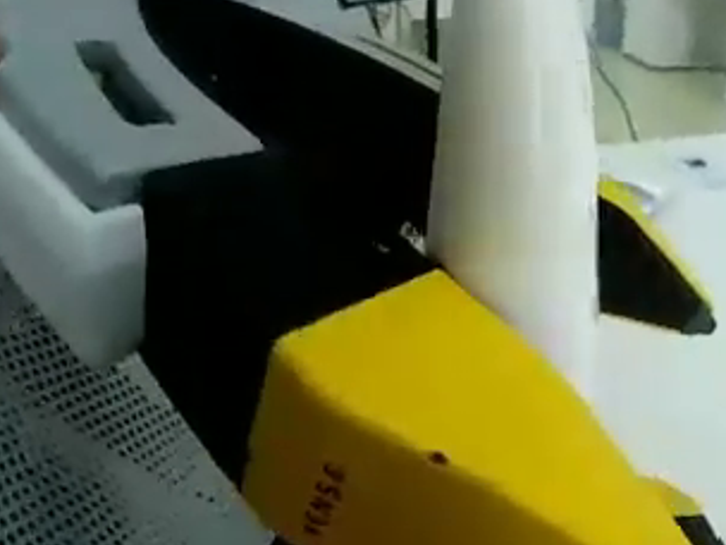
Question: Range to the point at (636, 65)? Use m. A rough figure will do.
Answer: Looks like 3.02 m.

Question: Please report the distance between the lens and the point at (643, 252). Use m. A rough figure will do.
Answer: Around 0.09 m.

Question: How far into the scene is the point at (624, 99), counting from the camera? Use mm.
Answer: It's 2488 mm away.

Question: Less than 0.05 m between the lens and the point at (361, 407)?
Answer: yes

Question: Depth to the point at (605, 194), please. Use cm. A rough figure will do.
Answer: Approximately 9 cm.

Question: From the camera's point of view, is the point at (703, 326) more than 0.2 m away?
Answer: no

